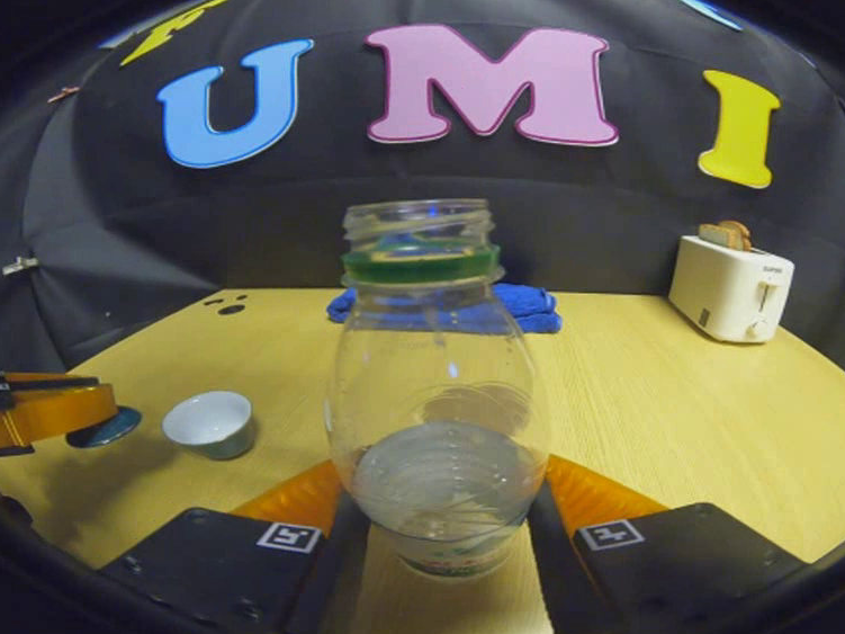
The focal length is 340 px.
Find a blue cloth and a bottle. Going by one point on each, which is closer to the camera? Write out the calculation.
Blue cloth: pixel (530, 304), depth ≈ 51.5 cm
Bottle: pixel (436, 422), depth ≈ 8.5 cm
Compare the depths: 8.5 < 51.5
Closer: bottle
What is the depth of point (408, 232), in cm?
7.6
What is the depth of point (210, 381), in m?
0.363
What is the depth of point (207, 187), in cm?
47.3
